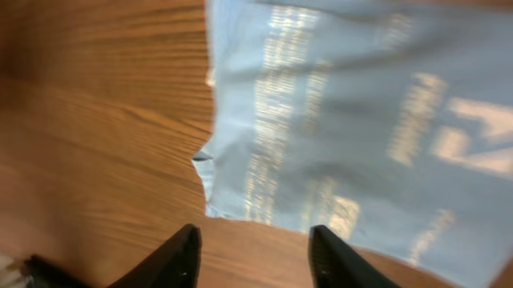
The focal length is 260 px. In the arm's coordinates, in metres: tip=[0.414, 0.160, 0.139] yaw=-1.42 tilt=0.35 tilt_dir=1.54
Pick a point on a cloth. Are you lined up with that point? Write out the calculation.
Cloth: at (358, 146)
Going straight down, the gripper lands at: (312, 126)
Gap right in the picture: about 0.038 m
Gap up in the picture: about -0.013 m
Picture right, in the arm's axes = (cos(yaw), sin(yaw)) = (cos(-1.42), sin(-1.42)) = (0.150, -0.989)
Picture up, in the arm's axes = (-sin(yaw), cos(yaw)) = (0.989, 0.150)
Move = gap right * picture right + gap up * picture up = 0.038 * (0.150, -0.989) + (-0.013) * (0.989, 0.150) = (-0.007, -0.040) m
New position = tip + move = (0.414, 0.160) + (-0.007, -0.040) = (0.407, 0.120) m
Distance to move = sqrt((-0.007)^2 + (-0.040)^2) = 0.041 m
Lined up (within 0.02 m)? 0.041 >= 0.02, so no
